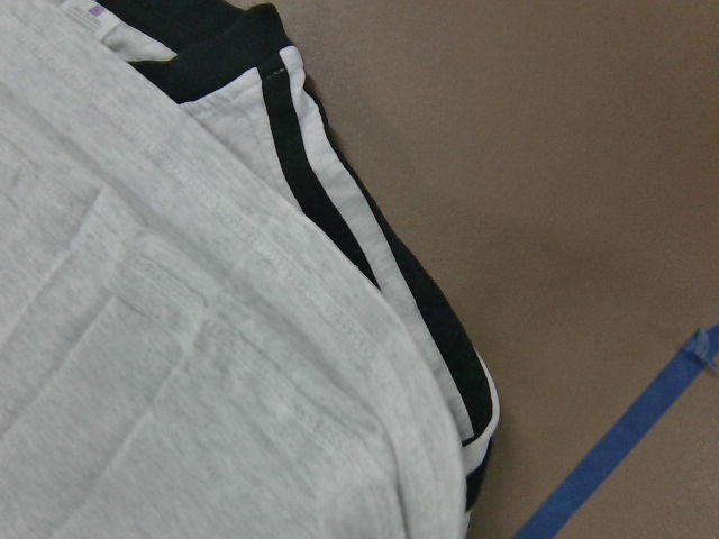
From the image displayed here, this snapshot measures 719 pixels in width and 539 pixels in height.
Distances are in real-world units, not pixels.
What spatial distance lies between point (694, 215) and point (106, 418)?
235 mm

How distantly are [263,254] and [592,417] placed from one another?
135 mm

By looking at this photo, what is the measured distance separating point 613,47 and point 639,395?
0.132 m

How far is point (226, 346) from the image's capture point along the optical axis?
0.197 metres

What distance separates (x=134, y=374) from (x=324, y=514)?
3.54 inches

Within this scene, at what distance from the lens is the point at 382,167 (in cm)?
20.4

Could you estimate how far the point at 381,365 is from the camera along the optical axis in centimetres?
18.6

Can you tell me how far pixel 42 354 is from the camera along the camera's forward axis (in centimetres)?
20.7

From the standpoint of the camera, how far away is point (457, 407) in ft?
0.615

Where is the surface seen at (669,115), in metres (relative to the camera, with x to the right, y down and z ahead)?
(0.116, -0.058, 0.195)

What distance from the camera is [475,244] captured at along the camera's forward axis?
19.7 centimetres

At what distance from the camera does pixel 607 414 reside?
0.187 metres

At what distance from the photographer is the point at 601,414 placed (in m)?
0.187

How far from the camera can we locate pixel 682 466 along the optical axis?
0.182 meters

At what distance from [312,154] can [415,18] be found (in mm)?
69

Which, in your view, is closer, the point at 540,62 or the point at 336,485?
the point at 336,485

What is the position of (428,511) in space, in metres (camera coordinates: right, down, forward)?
(0.022, 0.081, 0.172)

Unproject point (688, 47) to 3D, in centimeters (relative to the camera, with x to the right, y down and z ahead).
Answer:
(12.5, -8.4, 19.7)

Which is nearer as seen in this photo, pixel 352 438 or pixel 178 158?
pixel 352 438

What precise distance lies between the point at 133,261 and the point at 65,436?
0.074 m

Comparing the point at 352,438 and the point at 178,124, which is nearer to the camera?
the point at 352,438
